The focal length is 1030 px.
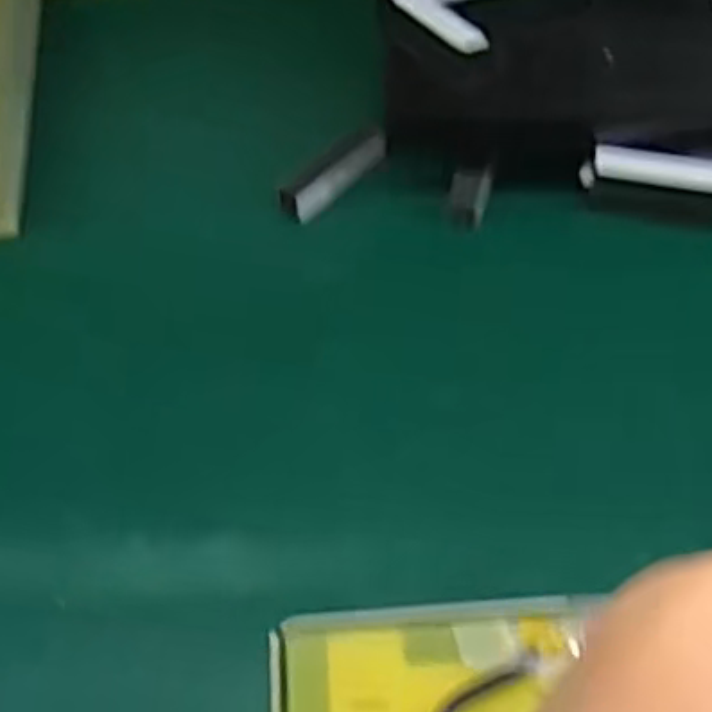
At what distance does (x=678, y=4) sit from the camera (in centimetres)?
35.8

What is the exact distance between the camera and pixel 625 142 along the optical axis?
37.0 centimetres

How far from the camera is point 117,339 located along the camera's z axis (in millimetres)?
378

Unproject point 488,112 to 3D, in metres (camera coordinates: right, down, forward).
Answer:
(0.045, -0.082, 0.366)

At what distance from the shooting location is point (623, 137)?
37.0 cm

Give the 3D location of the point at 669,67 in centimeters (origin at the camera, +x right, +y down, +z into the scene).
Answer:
(10.6, -9.6, 36.3)

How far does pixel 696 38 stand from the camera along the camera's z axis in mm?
360

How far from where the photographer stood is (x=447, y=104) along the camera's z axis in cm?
36.2

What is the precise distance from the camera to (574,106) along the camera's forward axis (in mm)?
369

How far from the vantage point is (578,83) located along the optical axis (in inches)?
14.43

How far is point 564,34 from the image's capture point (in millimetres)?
361

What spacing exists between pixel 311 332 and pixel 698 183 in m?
0.150

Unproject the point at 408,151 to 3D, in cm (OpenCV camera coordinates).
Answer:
(1.8, -6.9, 36.6)
